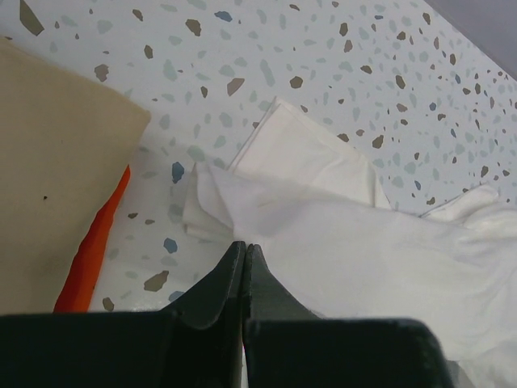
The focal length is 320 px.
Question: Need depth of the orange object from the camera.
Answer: approximately 25.6 centimetres

